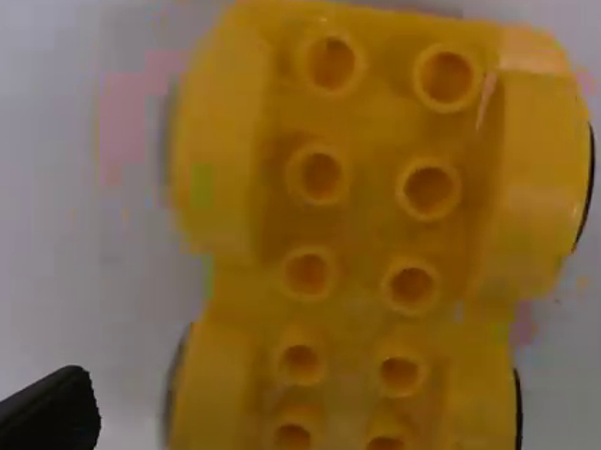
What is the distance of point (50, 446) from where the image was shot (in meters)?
0.09

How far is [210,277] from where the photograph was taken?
90 millimetres

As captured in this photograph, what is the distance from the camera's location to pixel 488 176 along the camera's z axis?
72mm

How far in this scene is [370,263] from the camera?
83mm

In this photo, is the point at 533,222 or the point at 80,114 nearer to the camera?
the point at 533,222

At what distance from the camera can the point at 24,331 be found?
0.12 metres

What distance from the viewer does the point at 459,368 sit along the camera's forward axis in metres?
0.08

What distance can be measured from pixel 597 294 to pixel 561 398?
25mm

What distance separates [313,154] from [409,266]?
2.2 centimetres

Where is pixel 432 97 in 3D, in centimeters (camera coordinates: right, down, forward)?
(1.8, -1.7, 7.3)

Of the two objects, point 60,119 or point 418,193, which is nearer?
point 418,193

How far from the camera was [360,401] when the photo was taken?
0.300ft

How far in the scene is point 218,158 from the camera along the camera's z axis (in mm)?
74

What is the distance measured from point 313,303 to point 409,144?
0.03m

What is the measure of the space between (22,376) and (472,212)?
10.6cm

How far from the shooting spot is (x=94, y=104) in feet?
0.34

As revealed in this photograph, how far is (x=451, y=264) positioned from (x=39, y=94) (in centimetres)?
7.9

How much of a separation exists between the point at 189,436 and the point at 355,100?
0.188 ft

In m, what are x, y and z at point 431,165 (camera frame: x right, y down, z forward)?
(0.018, -0.008, 0.075)

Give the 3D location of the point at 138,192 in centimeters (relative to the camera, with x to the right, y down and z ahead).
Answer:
(-3.0, -0.6, 10.9)
